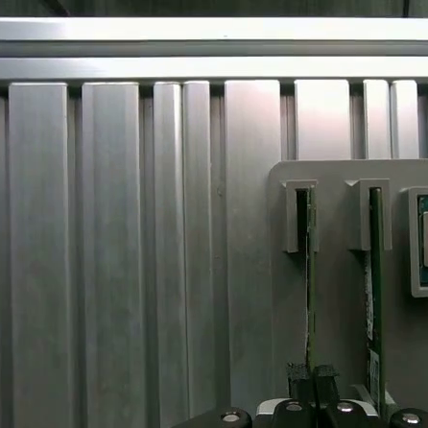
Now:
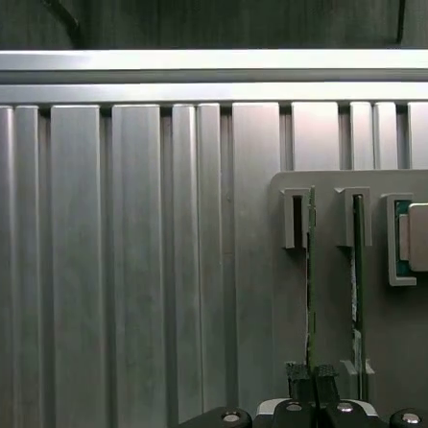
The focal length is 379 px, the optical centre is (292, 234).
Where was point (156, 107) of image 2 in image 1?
[135, 85]
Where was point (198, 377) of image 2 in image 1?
[183, 405]
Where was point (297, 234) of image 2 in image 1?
[301, 235]
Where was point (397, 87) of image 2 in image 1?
[419, 63]
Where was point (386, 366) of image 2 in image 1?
[406, 391]
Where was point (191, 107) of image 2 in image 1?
[176, 85]
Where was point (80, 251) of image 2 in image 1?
[43, 256]
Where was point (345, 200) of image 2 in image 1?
[360, 194]
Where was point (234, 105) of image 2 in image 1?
[227, 83]
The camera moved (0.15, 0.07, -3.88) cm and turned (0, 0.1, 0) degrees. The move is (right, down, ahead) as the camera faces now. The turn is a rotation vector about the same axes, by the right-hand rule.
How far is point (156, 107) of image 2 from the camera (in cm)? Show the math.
Match in image 1: (135, 85)
Lens distortion: small
Corrected for the turn = (135, 85) rotated by (0, -0.1, 0) degrees = (134, 85)
Disparity in x = 134 - 156 = -22 px
Pixels from centre = 134 - 292 = -158 px
Depth = (focal length · move right - pixels from centre · move ahead) / disparity = (379 · 0.15 - (-158) · (-3.88)) / (-22) = (56.85 - 613.04) / (-22) = -556.19 / (-22) = 25.3 cm
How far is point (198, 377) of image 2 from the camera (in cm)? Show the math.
Match in image 1: (183, 405)
Lens distortion: small
Corrected for the turn = (183, 405) rotated by (0, -0.1, 0) degrees = (182, 405)
Disparity in y = 405 - 377 = 28 px
Pixels from centre = 405 - 234 = 171 px
Depth = (focal length · move down - pixels from centre · move ahead) / disparity = (379 · 0.07 - 171 · (-3.88)) / 28 = (26.53 - (-663.48)) / 28 = 690.01 / 28 = 24.6 cm
